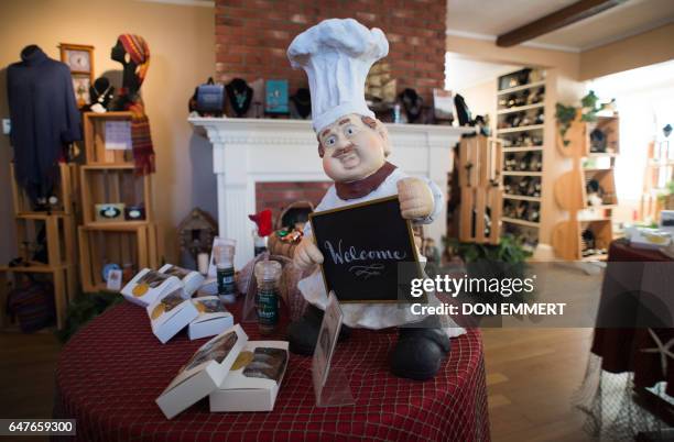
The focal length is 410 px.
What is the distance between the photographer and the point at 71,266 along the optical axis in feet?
9.32

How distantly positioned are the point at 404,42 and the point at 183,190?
2.05 m

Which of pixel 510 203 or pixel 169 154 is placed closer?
pixel 169 154

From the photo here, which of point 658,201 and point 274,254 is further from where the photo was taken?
point 658,201

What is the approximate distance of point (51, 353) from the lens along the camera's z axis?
96.1 inches

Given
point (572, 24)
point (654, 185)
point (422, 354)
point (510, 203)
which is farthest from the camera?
point (510, 203)

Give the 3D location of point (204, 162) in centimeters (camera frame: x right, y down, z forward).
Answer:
(-107, -48, 331)

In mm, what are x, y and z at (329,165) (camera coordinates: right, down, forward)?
(-16, -121, 889)

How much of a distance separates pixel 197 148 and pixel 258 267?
2498 mm

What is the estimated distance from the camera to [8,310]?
9.32ft

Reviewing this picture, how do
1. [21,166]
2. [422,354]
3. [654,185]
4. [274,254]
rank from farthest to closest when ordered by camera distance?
[654,185] → [21,166] → [274,254] → [422,354]

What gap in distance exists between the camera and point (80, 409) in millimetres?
702

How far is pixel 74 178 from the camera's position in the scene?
293cm

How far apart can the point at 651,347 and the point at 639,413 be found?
42 cm

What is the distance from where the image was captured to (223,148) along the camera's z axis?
256 centimetres

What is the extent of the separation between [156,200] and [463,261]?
2.54 metres

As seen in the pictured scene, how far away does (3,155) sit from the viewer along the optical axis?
2.96m

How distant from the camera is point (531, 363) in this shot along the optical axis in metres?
2.28

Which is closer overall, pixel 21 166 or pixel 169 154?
pixel 21 166

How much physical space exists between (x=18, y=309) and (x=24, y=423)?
1.94 m

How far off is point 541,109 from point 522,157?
66 cm

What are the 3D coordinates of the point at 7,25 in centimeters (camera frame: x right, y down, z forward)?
(-231, -137, 286)

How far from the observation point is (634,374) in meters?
1.67
